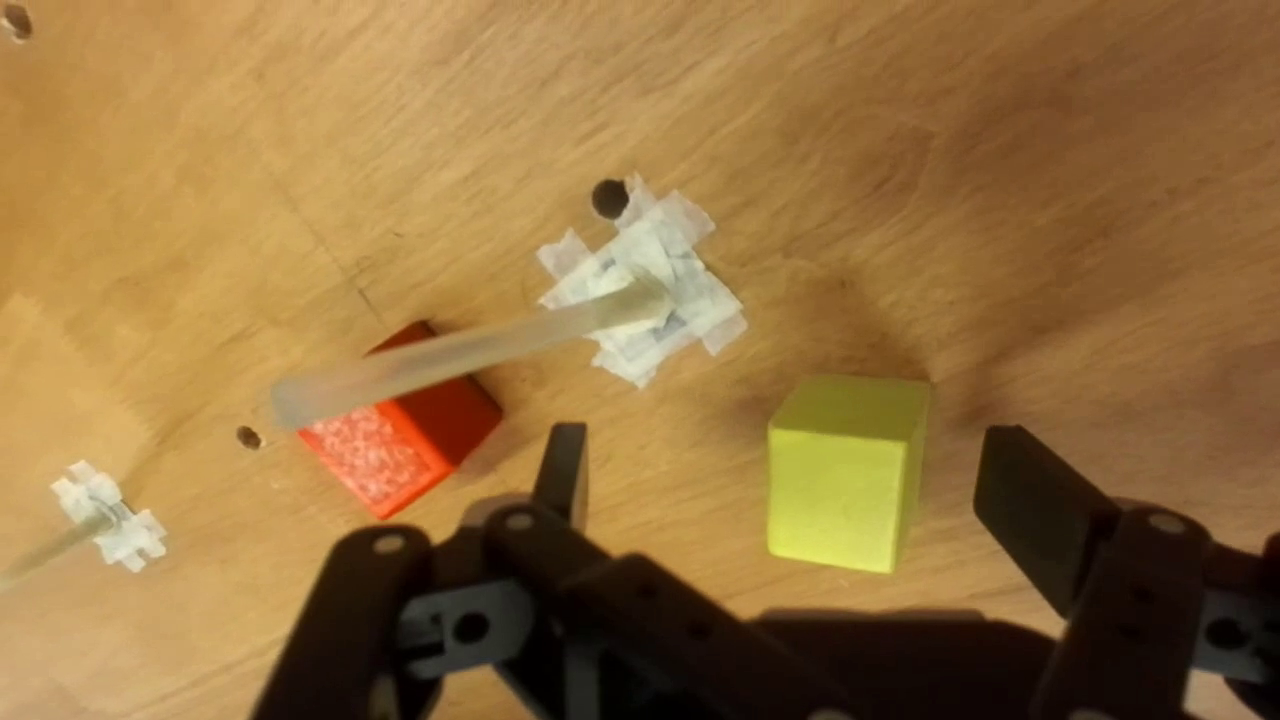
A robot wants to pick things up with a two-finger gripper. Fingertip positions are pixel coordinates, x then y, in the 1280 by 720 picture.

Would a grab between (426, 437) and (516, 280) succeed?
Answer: Yes

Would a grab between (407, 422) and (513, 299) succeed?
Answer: Yes

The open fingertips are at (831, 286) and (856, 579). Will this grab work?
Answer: Yes

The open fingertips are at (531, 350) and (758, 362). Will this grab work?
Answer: No

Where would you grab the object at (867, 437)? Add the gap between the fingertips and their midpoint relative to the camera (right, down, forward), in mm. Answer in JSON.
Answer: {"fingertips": [[735, 435], [956, 460]], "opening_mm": 50, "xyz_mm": [47, 20, 173]}

